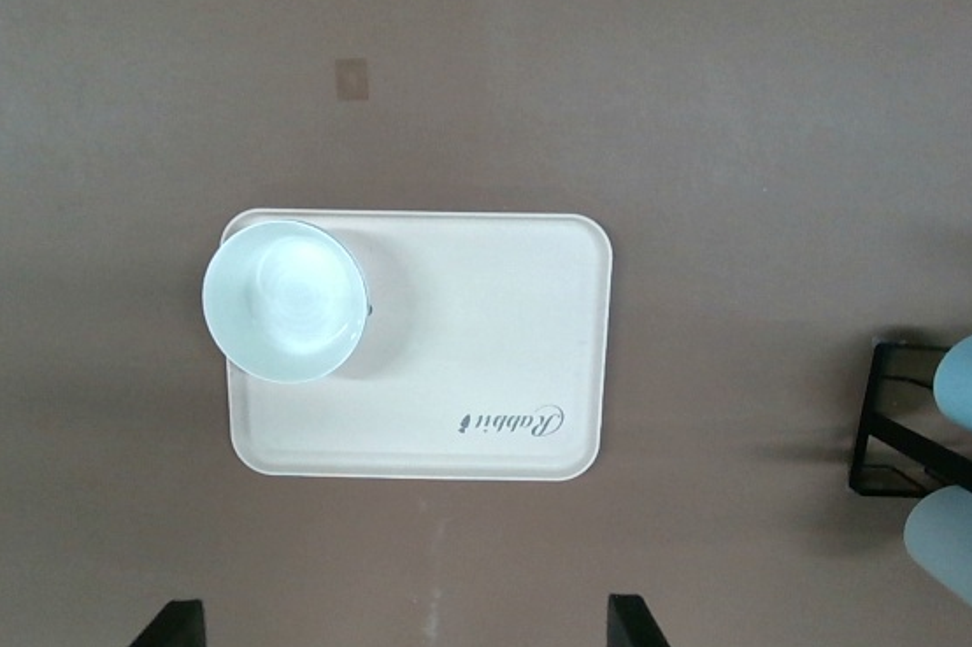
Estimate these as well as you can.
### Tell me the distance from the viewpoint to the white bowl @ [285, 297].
~53.1 cm.

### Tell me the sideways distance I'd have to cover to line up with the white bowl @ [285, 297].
12.1 cm to the left.

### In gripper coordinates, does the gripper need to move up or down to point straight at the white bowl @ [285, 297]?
Up.

